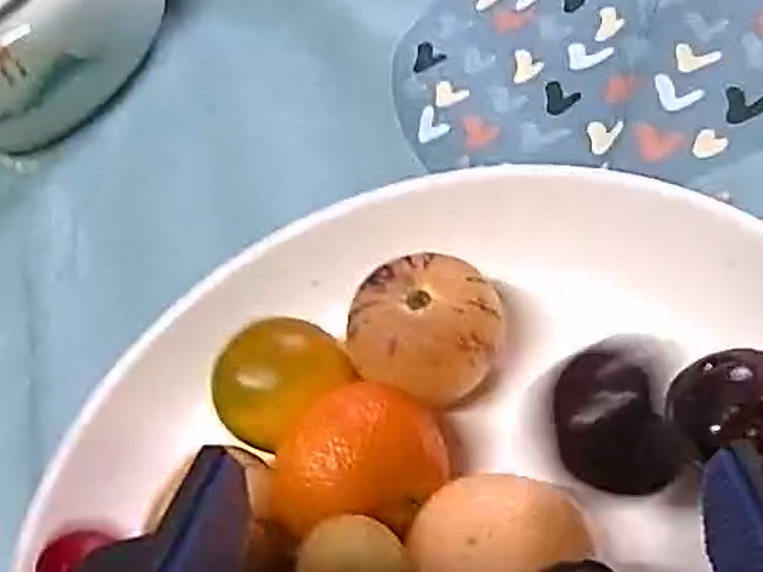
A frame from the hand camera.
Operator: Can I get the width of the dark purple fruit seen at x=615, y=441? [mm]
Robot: 25 mm
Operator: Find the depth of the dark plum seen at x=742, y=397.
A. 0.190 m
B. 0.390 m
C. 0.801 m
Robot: A. 0.190 m
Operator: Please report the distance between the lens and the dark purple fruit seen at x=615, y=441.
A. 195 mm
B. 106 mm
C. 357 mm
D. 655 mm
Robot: A. 195 mm
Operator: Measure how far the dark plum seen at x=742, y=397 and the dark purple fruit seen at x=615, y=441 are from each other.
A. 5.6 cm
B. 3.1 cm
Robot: B. 3.1 cm
